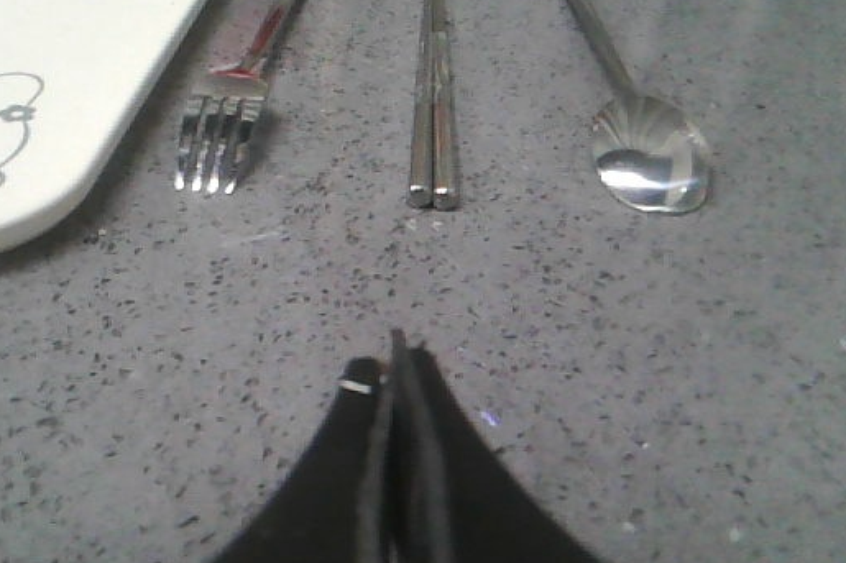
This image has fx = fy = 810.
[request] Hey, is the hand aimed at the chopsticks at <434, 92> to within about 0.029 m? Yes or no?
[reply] Yes.
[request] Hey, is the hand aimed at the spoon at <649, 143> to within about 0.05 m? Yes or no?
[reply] No.
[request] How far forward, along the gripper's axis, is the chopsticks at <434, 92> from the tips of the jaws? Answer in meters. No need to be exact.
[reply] About 0.18 m.
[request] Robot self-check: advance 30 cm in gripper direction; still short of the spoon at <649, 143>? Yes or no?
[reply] No.
